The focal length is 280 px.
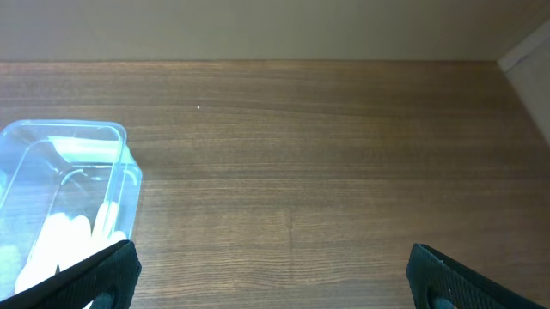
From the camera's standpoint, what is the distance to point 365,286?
357 mm

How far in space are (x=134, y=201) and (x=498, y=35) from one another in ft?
2.270

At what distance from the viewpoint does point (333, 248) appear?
1.234 feet

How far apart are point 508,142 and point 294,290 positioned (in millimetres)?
457

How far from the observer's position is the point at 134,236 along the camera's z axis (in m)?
0.360

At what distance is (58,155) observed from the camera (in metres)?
0.366

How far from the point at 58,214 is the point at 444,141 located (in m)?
0.599

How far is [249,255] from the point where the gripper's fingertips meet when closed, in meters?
0.286

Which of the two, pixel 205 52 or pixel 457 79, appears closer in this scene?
pixel 205 52

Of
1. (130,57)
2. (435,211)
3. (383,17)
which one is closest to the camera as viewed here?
(435,211)

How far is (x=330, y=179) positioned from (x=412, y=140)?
17.0 centimetres

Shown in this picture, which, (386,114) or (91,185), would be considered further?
(386,114)

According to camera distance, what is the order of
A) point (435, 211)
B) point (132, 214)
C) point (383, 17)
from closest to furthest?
point (132, 214)
point (435, 211)
point (383, 17)

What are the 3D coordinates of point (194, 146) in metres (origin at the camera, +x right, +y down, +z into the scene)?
(-0.120, -0.011, 0.430)

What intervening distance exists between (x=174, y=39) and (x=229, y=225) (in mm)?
321

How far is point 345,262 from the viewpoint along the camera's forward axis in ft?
1.211

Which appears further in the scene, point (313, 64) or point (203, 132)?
point (313, 64)

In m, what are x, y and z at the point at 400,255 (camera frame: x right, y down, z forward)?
(0.175, 0.140, 0.380)

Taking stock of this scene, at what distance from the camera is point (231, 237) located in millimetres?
371

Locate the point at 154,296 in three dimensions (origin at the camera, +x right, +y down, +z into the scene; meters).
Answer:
(-0.141, 0.171, 0.330)

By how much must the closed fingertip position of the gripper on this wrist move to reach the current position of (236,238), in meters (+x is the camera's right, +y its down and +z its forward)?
(-0.047, 0.078, 0.276)

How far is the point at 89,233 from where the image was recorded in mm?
348

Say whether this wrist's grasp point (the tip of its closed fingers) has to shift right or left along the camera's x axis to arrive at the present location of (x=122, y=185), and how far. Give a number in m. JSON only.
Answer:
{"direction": "left", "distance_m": 0.181}

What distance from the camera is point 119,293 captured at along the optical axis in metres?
0.084

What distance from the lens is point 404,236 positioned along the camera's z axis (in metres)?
0.393

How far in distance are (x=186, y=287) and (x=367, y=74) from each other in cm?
47.2

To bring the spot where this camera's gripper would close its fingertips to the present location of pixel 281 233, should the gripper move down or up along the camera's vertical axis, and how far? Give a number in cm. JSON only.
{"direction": "down", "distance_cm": 7.4}
